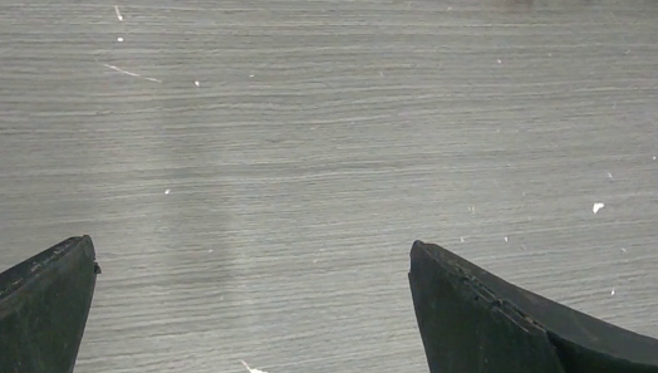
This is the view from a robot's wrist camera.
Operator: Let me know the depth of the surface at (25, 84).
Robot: 30.9 centimeters
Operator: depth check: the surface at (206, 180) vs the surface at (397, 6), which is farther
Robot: the surface at (397, 6)
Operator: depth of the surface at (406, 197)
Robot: 38.2 centimeters
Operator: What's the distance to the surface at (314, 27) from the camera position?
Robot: 37.6 centimeters
